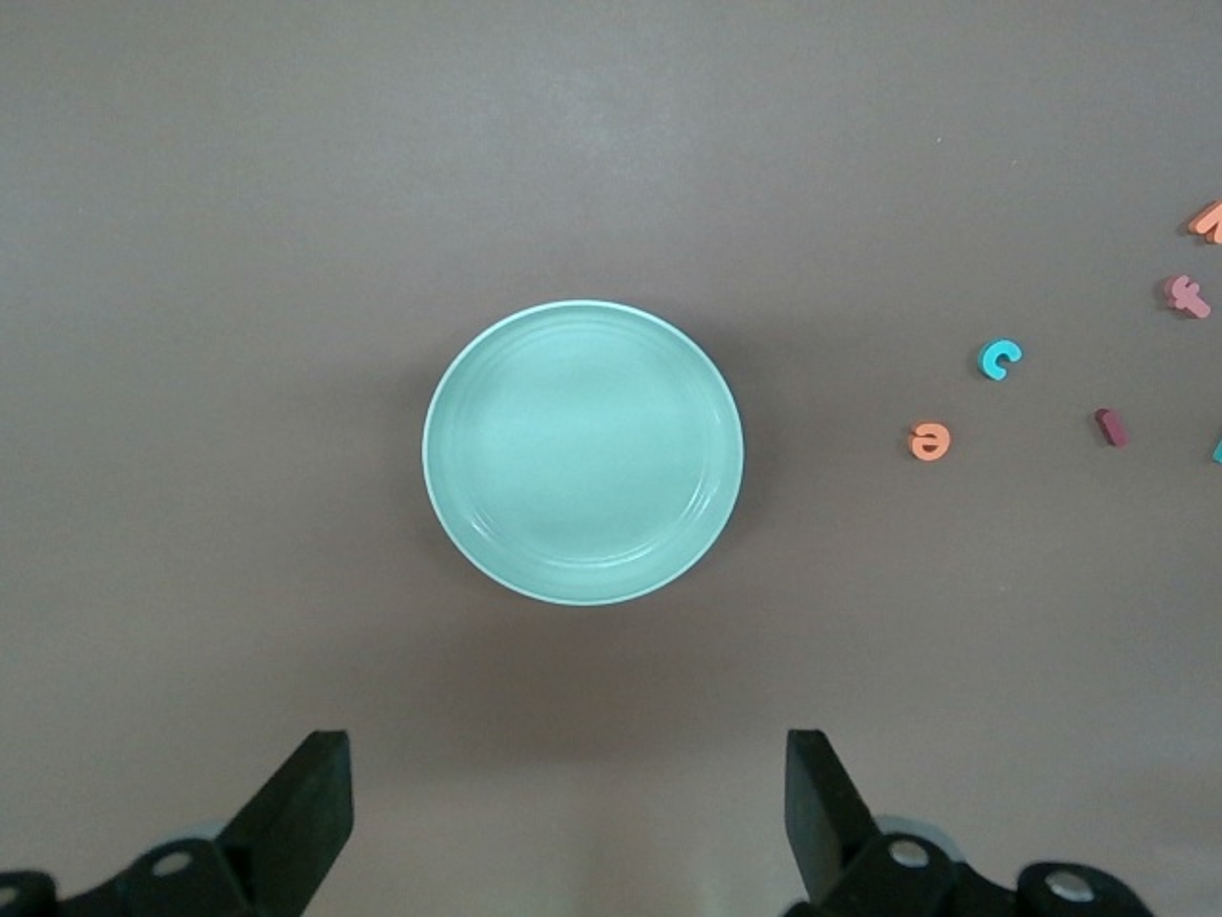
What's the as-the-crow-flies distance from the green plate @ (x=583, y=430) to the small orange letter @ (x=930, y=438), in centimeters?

Roughly 22.7 cm.

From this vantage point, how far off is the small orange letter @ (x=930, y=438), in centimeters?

Somewhere near 48.2 cm.

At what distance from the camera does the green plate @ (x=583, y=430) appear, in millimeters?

Approximately 474 mm.

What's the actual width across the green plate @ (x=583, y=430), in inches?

7.7 in or so.

